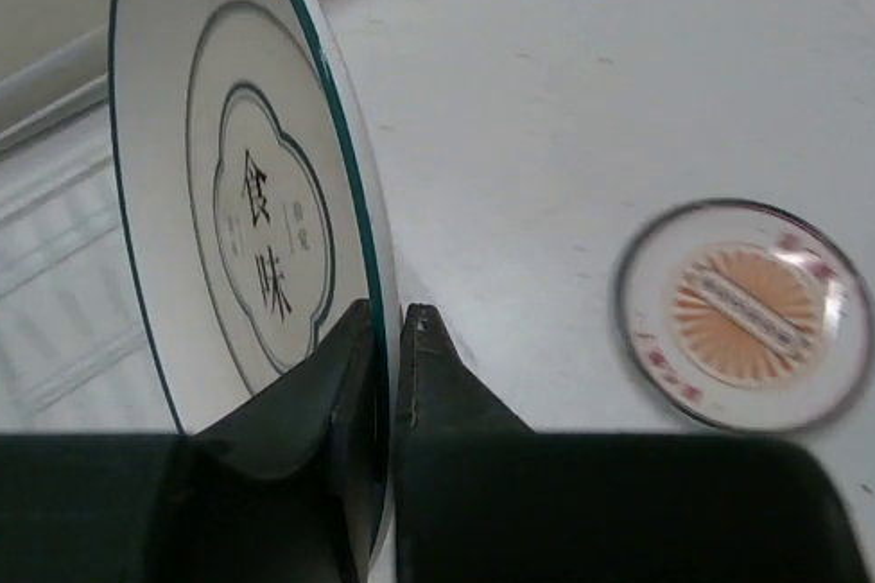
will need to grip the plate near <743, 313>, how wide is it
I need it in centimetres. Return JSON. Answer: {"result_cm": 18.2}
Depth to the dish rack, please. I need it in centimetres. Return JSON. Answer: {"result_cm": 57.2}
